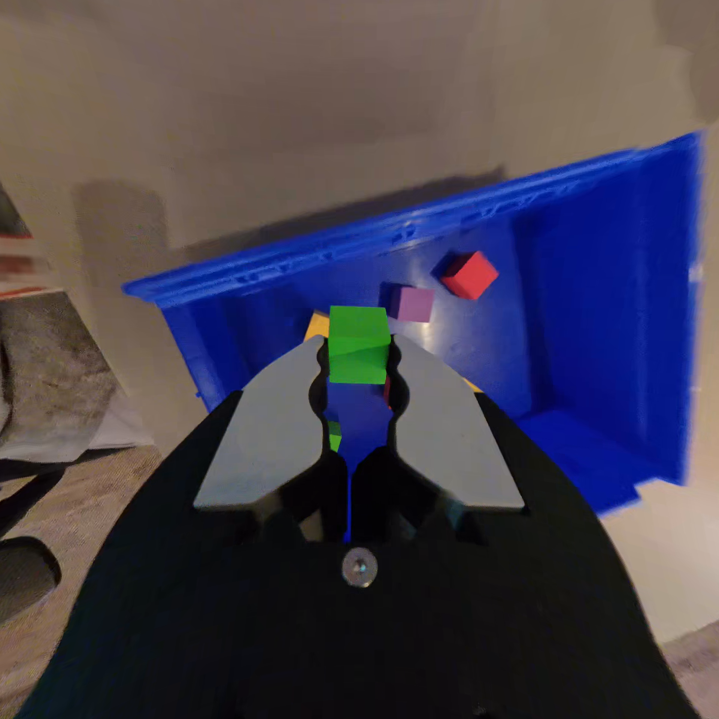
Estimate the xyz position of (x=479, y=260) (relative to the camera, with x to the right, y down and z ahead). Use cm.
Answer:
(8.8, -7.3, 22.2)

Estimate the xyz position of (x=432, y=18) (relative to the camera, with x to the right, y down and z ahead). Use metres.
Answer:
(0.049, -0.231, 0.204)

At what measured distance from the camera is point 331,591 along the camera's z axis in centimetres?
4.7

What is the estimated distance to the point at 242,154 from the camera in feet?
0.68

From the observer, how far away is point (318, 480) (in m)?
0.07

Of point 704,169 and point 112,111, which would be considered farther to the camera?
point 704,169

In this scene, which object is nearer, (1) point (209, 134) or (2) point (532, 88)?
(1) point (209, 134)

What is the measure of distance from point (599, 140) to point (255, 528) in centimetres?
34.7

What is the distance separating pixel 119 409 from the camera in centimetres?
36.3

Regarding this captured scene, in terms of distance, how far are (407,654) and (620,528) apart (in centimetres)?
45.5

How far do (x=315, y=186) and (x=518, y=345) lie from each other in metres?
0.21

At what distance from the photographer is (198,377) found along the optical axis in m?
0.19

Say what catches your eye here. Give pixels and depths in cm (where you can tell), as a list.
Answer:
- green cube (358, 345): 12.2 cm
- blue bin (389, 241)
- purple cube (415, 304): 22.2 cm
- red cube (470, 275): 22.4 cm
- yellow block (317, 325): 21.7 cm

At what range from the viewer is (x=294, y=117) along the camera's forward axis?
0.21 meters

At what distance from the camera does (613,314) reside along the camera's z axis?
0.694 ft

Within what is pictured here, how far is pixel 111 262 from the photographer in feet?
0.69

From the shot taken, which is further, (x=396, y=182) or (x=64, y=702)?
(x=396, y=182)

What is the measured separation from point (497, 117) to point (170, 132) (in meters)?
0.23
